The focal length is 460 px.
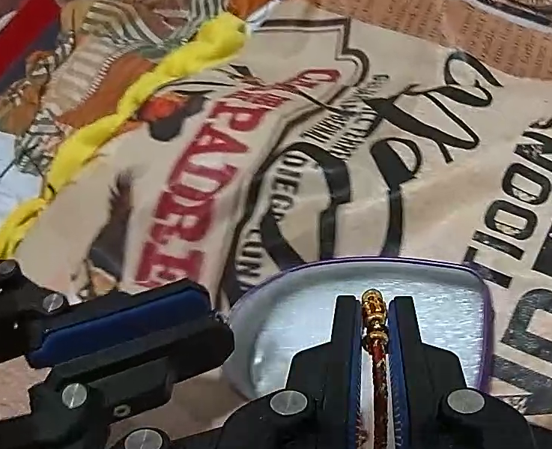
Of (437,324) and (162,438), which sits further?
(437,324)

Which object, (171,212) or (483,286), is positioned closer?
(483,286)

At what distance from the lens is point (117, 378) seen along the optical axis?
0.372 feet

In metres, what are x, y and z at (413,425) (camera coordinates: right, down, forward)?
(0.023, 0.037, 0.076)

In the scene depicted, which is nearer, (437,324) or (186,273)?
(437,324)

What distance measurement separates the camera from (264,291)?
0.180 metres

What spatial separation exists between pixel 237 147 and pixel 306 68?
15.9 centimetres

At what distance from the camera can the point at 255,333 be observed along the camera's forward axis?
0.182 m

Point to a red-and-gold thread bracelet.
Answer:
[377,352]

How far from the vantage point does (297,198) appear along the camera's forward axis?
22.6 cm

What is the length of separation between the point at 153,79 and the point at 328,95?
8.00 inches

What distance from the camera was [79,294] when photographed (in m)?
0.252

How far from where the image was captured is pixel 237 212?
0.771ft

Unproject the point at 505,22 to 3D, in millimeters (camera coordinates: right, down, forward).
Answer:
(181, -164, 315)

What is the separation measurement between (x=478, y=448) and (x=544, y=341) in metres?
0.110

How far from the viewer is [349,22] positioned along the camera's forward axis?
0.368 meters

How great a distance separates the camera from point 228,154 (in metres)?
0.251

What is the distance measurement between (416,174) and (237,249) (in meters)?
0.096
